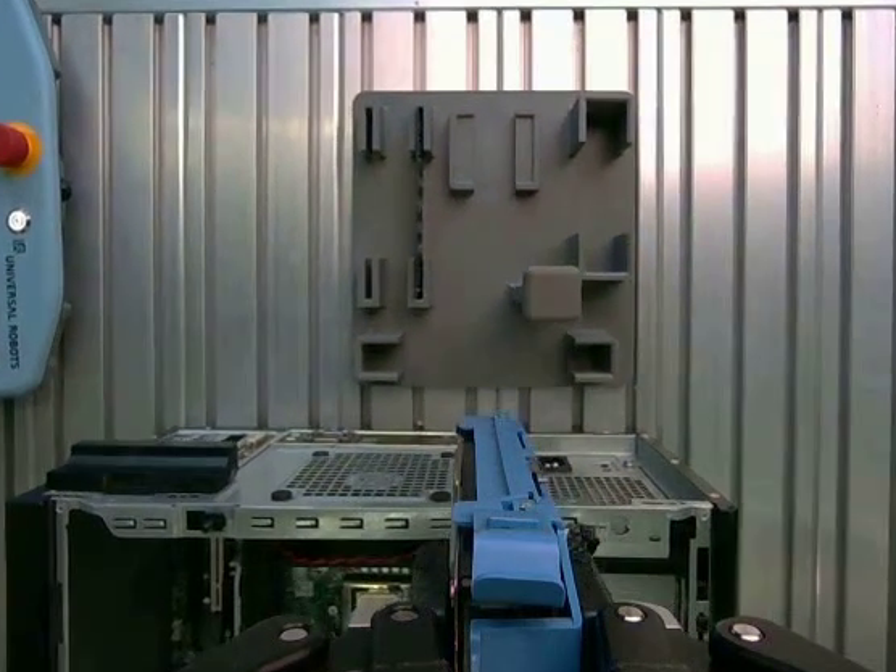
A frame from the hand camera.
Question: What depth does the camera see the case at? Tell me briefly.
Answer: Measured from the camera, the case is 32.2 centimetres away.

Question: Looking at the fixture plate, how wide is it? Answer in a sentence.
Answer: The span of the fixture plate from edge to edge is 20.0 centimetres.

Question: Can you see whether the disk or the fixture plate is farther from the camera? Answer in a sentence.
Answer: Between the disk and the fixture plate, the one lying at greater depth is the fixture plate.

